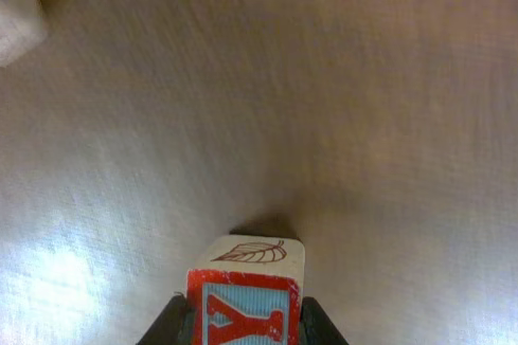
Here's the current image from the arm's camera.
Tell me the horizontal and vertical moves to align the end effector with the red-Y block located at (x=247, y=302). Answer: 0.1 cm to the right, 1.3 cm up.
